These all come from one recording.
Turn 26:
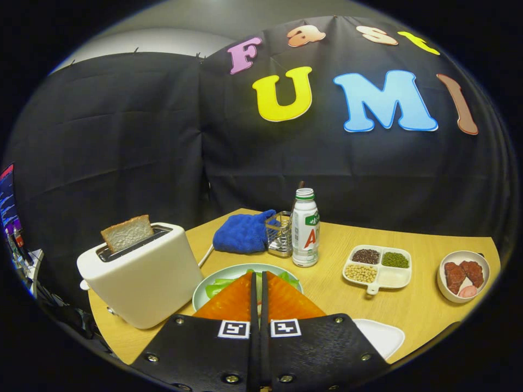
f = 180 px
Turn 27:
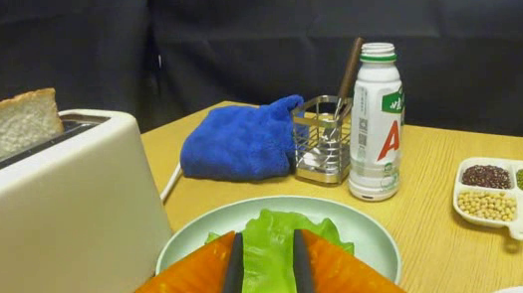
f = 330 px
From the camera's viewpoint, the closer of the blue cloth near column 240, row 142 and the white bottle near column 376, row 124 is the white bottle.
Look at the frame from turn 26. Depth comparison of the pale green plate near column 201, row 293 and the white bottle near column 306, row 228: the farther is the white bottle.
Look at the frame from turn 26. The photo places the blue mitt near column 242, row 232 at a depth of 0.504m.
